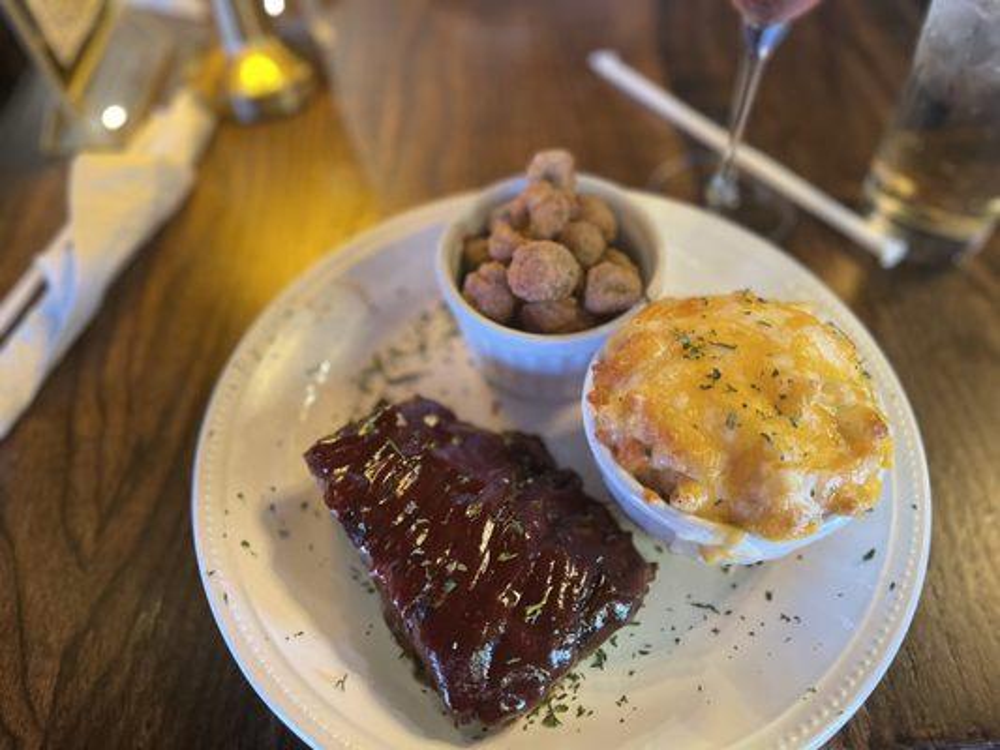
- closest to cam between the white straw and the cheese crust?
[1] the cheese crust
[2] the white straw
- 1
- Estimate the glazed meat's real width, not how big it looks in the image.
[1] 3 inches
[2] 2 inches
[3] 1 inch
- 1
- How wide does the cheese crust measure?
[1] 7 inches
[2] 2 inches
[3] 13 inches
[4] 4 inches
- 4
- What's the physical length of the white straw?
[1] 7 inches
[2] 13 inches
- 1
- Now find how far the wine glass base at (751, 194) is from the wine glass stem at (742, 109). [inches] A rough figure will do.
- 3 inches
